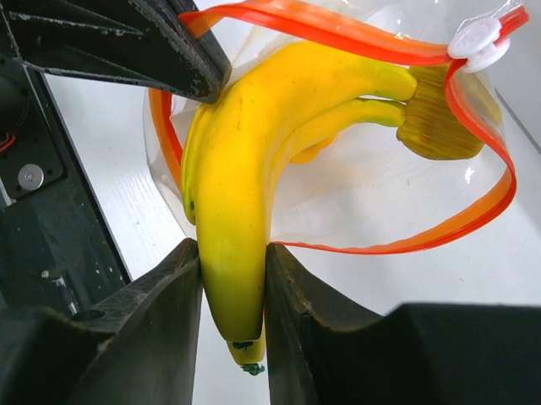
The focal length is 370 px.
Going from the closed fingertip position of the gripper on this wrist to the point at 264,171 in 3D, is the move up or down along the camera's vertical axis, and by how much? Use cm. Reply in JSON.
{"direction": "up", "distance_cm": 2.9}

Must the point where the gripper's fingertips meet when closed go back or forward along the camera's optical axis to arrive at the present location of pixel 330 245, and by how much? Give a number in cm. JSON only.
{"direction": "forward", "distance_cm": 23.0}

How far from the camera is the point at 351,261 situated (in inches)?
14.86

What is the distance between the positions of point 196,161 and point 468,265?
335mm

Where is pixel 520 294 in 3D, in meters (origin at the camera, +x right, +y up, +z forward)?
(0.242, -0.089, 0.375)

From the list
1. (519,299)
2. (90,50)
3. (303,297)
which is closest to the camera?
(303,297)

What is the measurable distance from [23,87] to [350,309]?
440 mm

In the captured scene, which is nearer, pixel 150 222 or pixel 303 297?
pixel 303 297

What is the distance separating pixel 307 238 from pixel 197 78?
0.261 meters

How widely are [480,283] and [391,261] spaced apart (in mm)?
87

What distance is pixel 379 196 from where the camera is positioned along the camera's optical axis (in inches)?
15.00

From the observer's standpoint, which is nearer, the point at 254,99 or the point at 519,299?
the point at 254,99

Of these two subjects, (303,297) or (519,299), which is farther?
(519,299)

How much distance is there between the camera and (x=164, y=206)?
38.3cm

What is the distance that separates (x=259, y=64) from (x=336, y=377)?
12.8cm

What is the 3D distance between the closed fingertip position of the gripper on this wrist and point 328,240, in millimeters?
243

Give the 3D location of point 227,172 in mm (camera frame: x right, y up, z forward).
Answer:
(-15, 11, 127)

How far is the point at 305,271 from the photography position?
4.17 inches

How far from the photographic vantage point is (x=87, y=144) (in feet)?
1.268

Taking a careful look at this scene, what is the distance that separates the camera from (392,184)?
38.2cm

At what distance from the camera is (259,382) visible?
372 mm

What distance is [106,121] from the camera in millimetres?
388

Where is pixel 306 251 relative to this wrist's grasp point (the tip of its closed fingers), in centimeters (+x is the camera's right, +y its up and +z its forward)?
(5.2, -3.3, 23.0)

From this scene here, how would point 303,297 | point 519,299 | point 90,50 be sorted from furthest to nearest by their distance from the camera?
point 519,299 > point 90,50 > point 303,297

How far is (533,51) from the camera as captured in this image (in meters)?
0.305

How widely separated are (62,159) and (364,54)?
14.31 inches

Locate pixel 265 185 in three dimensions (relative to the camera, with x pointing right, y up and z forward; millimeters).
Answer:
(-2, 7, 137)
